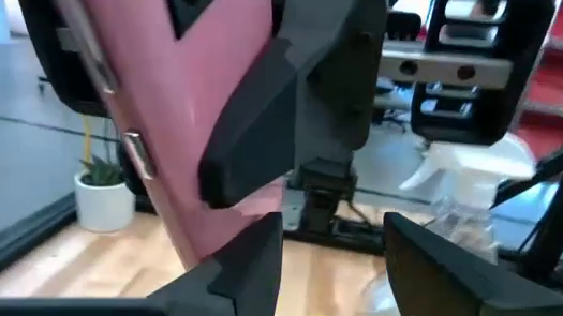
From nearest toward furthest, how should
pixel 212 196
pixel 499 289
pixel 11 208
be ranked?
1. pixel 499 289
2. pixel 212 196
3. pixel 11 208

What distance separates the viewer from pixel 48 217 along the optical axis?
50.7 cm

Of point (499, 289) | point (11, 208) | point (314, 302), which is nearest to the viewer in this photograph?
point (499, 289)

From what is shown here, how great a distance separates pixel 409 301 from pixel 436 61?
0.09 meters

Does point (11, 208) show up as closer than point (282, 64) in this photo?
No

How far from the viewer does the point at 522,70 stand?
0.430 feet

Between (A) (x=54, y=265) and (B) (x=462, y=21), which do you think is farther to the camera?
(A) (x=54, y=265)

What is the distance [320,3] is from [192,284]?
79 millimetres

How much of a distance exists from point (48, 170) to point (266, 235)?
2.43m

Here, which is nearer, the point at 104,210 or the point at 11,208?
the point at 104,210

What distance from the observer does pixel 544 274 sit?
51.7 centimetres

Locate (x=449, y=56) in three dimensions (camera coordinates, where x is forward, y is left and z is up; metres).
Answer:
(0.130, -0.065, 0.039)

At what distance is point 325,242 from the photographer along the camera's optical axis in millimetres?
548

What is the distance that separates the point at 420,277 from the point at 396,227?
0.055 ft

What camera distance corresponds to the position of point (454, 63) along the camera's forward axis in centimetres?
12.9

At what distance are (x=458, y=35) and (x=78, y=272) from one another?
47.0 centimetres

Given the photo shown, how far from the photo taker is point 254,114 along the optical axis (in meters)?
0.08

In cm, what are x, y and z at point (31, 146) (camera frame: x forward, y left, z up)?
(238.4, 164.6, 7.6)

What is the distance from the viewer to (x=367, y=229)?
0.57 m

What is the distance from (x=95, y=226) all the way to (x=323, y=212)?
1.111ft

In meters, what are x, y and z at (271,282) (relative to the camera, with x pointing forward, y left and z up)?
(0.086, 0.002, -0.031)

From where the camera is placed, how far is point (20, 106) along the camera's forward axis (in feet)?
9.97

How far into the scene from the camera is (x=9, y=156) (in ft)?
7.20
